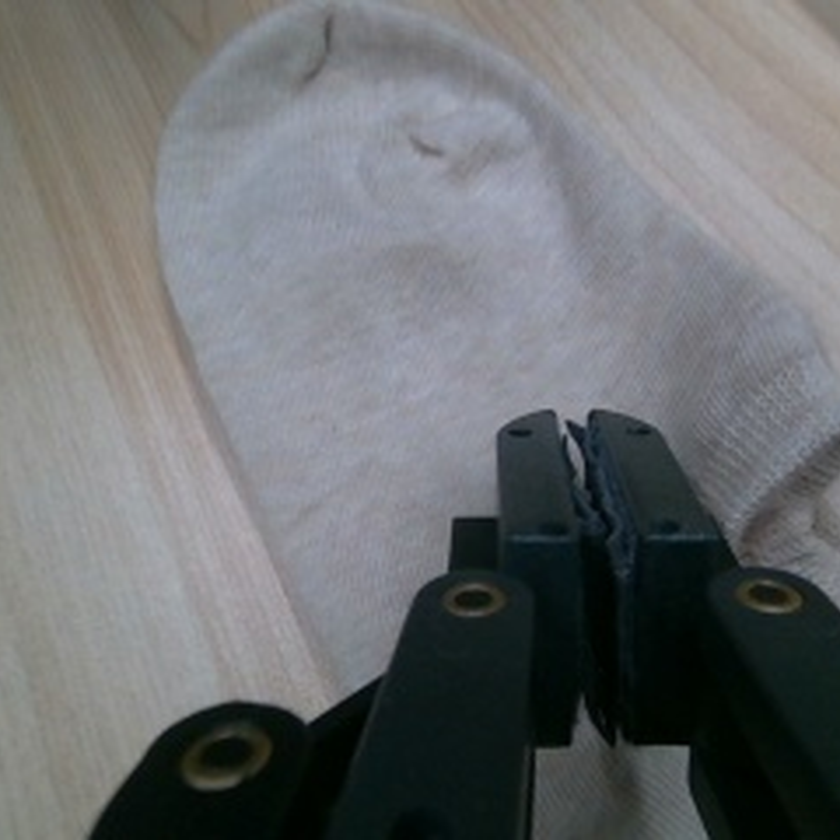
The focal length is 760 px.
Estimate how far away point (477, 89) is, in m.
0.141
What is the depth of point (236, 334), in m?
0.133
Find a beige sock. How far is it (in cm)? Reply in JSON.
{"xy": [439, 278], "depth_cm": 12.9}
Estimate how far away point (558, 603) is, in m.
0.067
